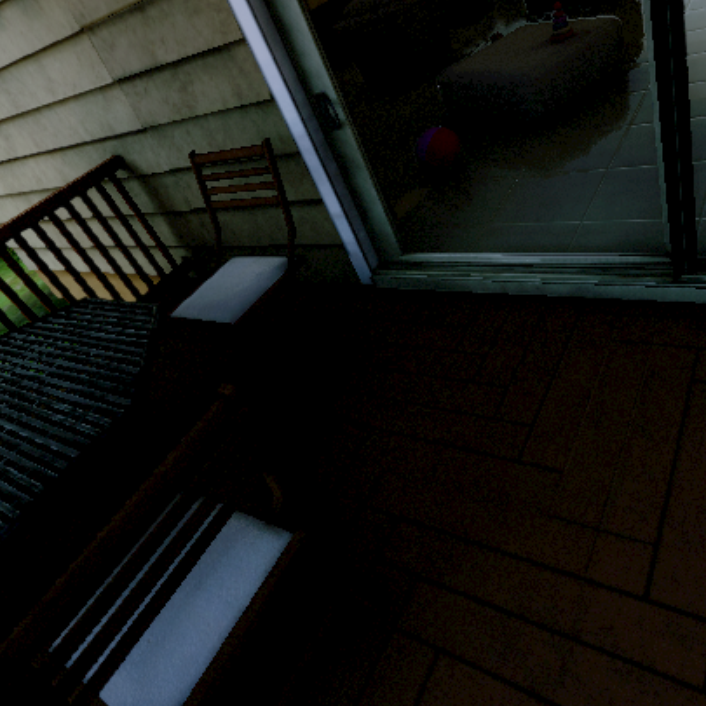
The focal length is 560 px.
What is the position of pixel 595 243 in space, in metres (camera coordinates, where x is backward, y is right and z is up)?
(-2.36, 1.08, 0.50)

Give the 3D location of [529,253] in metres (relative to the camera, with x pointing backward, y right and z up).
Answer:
(-2.33, 0.77, 0.44)

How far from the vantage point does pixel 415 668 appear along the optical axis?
4.73ft

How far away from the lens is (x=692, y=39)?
3.58m

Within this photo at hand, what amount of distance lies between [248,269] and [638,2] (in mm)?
4770

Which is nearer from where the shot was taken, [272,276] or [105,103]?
[272,276]

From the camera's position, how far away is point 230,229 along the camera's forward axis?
126 inches

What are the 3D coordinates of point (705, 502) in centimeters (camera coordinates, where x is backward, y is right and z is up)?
(-141, 92, -38)

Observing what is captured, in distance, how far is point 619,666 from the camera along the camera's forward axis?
125 cm

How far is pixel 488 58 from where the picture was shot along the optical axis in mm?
3709

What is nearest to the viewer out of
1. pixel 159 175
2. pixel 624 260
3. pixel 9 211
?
pixel 624 260

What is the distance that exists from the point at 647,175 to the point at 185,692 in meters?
2.74

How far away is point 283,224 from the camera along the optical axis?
2897 millimetres

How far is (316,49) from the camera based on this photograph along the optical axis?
84.0 inches

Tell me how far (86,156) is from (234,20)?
1769mm

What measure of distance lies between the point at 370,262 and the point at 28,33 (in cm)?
213

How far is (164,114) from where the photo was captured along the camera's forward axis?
2.76 m

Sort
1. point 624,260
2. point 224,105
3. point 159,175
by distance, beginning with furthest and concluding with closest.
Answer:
point 159,175 → point 224,105 → point 624,260

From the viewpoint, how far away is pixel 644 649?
1255mm

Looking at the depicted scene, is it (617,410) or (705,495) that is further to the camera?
(617,410)

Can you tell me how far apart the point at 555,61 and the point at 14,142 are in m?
3.58

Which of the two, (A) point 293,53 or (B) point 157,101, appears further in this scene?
(B) point 157,101

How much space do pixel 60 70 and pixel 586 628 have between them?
3.43 m
